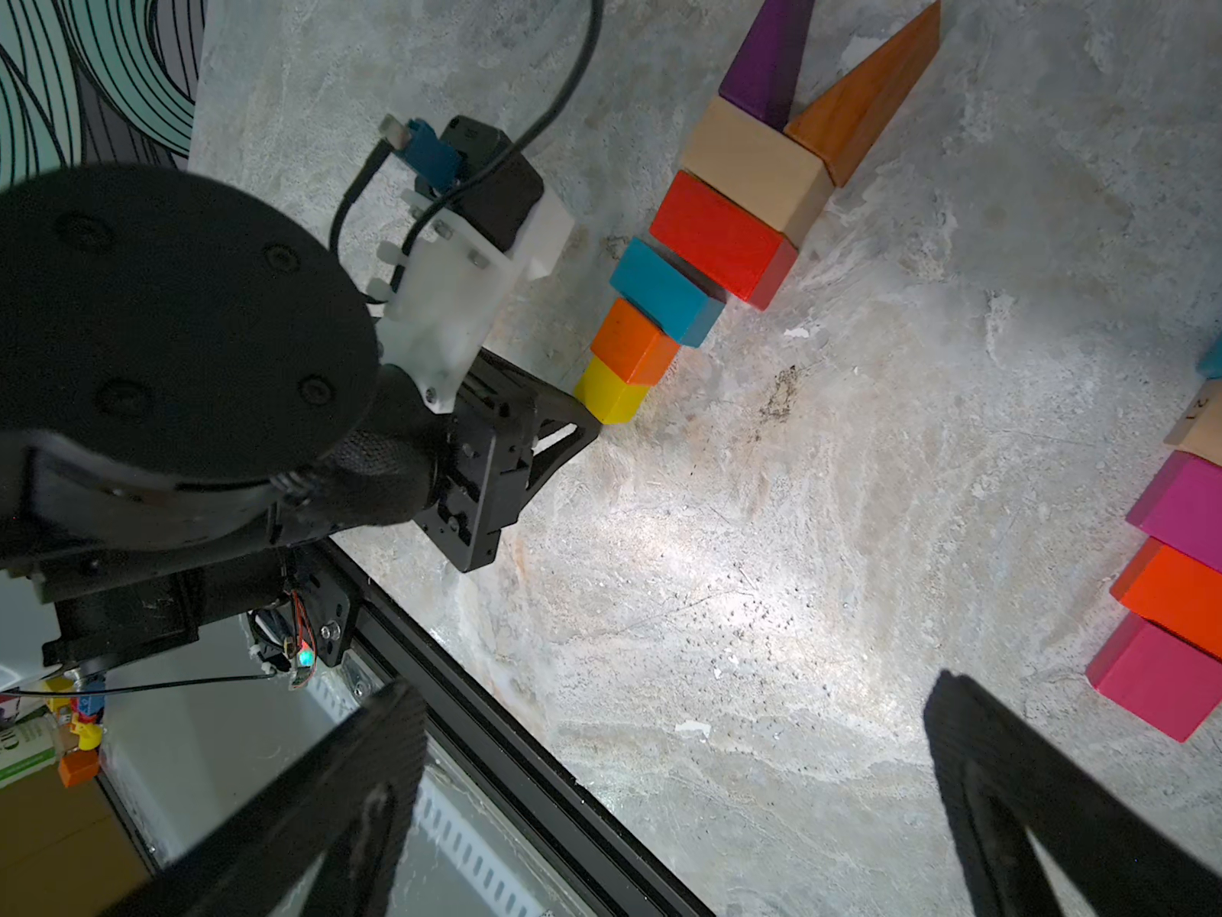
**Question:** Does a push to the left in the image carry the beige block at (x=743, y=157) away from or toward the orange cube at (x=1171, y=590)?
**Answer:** away from

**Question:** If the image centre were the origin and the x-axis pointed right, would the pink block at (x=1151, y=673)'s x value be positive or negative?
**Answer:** positive

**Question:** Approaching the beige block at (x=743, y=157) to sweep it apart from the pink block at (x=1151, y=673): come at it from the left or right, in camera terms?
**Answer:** right

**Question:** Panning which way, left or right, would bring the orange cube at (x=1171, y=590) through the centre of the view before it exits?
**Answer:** right

